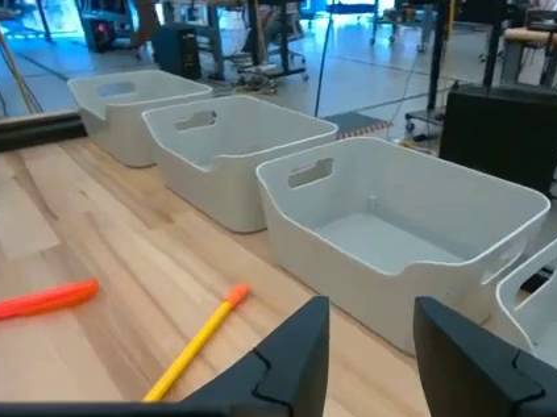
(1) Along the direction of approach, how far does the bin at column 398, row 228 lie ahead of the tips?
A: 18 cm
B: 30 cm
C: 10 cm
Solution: B
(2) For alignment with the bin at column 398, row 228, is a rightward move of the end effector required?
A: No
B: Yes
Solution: B
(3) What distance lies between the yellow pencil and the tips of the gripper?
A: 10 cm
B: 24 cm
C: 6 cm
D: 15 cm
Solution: B
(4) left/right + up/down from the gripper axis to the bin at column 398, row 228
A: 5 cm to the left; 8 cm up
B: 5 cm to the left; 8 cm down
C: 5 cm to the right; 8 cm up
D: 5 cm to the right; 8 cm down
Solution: D
